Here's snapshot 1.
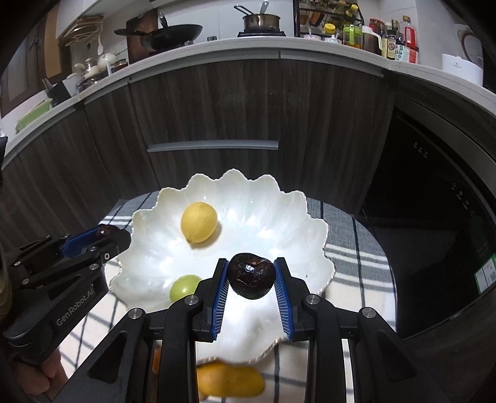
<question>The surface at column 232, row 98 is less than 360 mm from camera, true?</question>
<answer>No.</answer>
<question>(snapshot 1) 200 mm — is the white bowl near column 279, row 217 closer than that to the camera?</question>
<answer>No.</answer>
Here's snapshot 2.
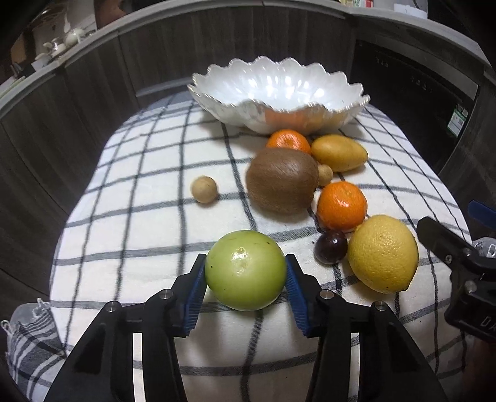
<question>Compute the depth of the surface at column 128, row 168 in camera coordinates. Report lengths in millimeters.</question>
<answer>223 mm.</answer>
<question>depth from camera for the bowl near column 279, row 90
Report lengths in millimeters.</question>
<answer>332 mm.</answer>
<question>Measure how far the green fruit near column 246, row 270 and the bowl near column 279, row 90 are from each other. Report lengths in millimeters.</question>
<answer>375 mm.</answer>
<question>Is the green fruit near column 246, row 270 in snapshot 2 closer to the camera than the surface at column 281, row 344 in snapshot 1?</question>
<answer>Yes.</answer>
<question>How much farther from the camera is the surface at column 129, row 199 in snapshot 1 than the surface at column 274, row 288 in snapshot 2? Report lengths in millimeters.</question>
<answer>927 mm.</answer>
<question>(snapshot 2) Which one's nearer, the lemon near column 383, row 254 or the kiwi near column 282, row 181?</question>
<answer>The lemon.</answer>
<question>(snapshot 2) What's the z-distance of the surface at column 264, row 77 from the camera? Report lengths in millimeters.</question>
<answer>332 mm.</answer>
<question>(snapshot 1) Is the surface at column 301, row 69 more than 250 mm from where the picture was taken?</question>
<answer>Yes.</answer>
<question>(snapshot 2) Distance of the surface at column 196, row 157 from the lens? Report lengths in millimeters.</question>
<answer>226 mm.</answer>
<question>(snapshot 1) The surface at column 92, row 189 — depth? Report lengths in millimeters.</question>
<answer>783 mm.</answer>
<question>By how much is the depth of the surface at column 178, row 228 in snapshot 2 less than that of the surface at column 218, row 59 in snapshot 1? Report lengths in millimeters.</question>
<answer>298 mm.</answer>
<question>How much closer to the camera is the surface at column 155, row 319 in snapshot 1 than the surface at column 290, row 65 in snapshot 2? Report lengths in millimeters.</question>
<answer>254 mm.</answer>
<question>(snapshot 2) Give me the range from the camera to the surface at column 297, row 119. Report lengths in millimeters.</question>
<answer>184 mm.</answer>
